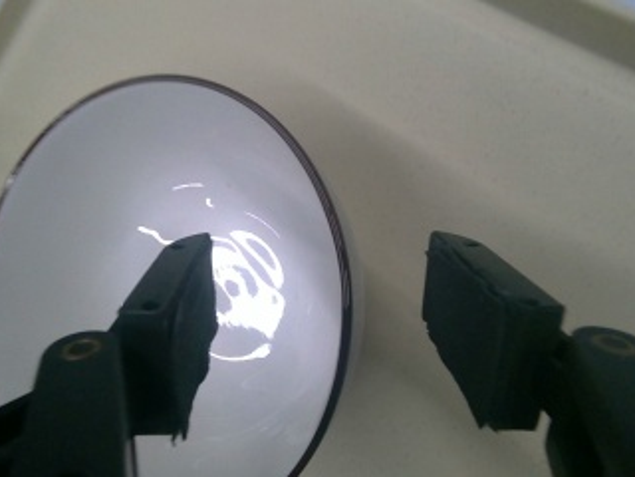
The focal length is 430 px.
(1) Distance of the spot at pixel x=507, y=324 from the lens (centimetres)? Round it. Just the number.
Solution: 7
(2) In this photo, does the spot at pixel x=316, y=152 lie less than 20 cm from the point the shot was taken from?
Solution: yes
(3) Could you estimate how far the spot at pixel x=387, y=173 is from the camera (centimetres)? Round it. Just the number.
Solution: 15
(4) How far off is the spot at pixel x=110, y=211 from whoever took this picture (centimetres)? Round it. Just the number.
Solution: 14
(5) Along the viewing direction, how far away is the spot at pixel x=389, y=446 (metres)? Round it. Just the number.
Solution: 0.15
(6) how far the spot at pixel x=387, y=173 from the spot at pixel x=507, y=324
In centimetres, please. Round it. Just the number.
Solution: 9
